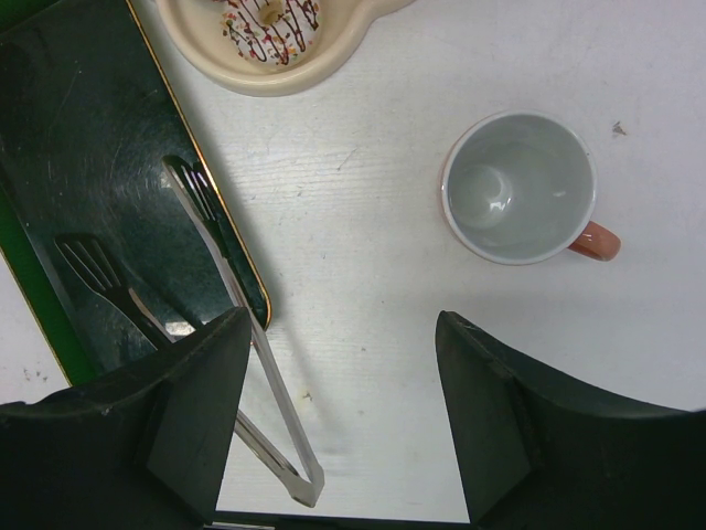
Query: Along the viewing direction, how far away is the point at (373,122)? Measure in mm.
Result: Somewhere near 328 millimetres.
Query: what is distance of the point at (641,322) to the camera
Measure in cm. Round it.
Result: About 33 centimetres from the camera.
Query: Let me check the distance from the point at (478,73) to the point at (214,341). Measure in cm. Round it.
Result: Straight line: 29 centimetres.
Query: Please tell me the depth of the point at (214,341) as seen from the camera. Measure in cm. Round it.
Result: 11 centimetres or so.
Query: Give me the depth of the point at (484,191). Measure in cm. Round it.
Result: Looks like 33 centimetres.
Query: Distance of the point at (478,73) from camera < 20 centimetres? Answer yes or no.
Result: no
